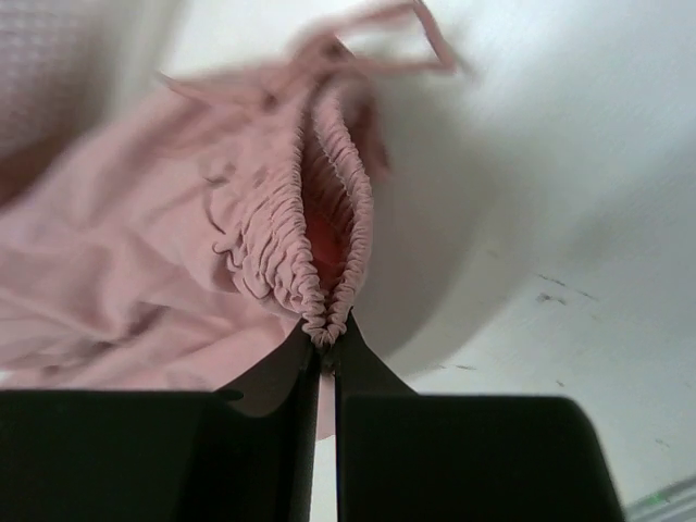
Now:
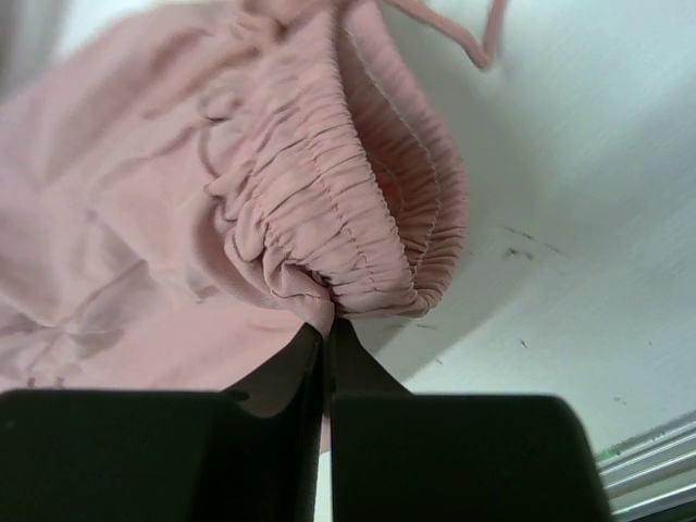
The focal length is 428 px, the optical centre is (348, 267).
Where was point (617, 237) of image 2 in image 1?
[645, 283]
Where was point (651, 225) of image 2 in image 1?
[677, 272]
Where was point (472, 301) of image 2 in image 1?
[510, 343]
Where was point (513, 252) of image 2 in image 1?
[547, 298]
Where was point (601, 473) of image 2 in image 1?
[651, 520]
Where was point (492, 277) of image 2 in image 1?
[527, 321]
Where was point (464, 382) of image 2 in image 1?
hidden
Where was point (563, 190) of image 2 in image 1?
[591, 241]
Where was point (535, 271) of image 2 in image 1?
[568, 315]
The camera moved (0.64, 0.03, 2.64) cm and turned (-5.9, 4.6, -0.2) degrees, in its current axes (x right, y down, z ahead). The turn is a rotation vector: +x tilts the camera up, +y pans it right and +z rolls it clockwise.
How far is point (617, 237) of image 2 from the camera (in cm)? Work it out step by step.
Match in image 1: (645, 283)
Lens distortion: small
With the camera's turn undone = (645, 283) rotated by (5.9, -4.6, 0.2) degrees = (597, 240)
Shift in x = 597 − 617 = -20 px
Pixels from centre = 597 − 348 = 249 px
Depth = (focal length × move right − pixels from centre × move ahead) / shift = (428 × 0.64 − 249 × 2.64) / (-20) = (273.92 − 657.36) / (-20) = -383.44 / (-20) = 19.2 cm
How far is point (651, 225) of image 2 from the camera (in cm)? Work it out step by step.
Match in image 1: (677, 272)
Lens distortion: small
With the camera's turn undone = (677, 272) rotated by (5.9, -4.6, 0.2) degrees = (627, 230)
Shift in x = 627 − 651 = -24 px
Pixels from centre = 627 − 348 = 279 px
Depth = (focal length × move right − pixels from centre × move ahead) / shift = (428 × 0.64 − 279 × 2.64) / (-24) = (273.92 − 736.56) / (-24) = -462.64 / (-24) = 19.3 cm
